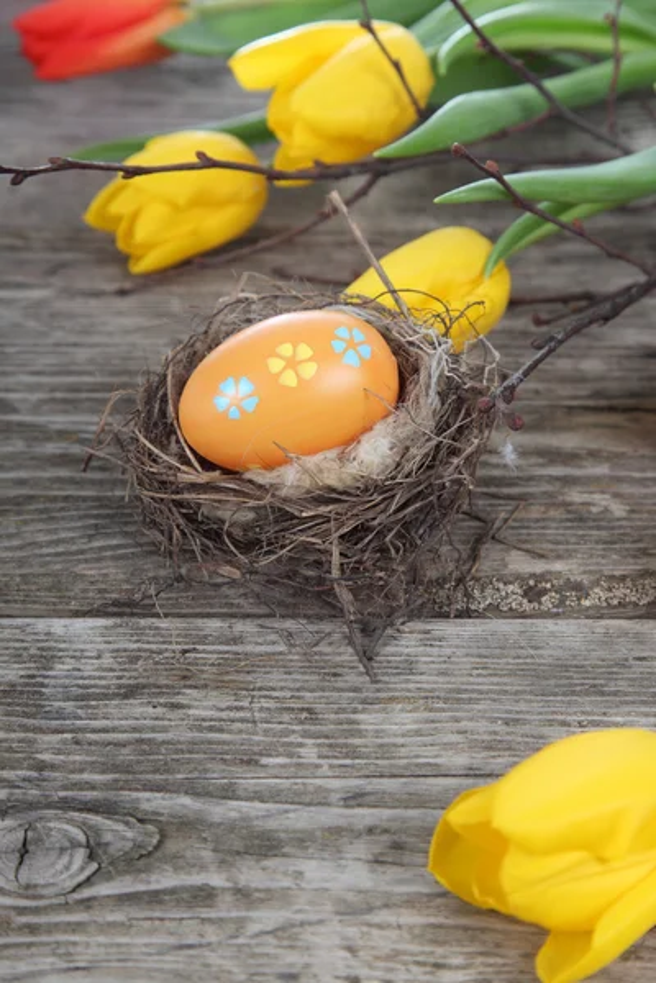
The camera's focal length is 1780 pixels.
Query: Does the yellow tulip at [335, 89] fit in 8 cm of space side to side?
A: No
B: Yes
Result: B
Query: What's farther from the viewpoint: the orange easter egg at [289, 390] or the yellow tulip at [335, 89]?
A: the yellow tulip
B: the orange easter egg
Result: A
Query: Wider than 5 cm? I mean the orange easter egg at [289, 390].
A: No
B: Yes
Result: A
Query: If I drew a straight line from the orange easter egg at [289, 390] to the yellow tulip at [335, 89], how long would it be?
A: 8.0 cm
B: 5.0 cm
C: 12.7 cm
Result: C
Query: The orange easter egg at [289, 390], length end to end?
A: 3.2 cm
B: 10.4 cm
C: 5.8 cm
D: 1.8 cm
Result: C
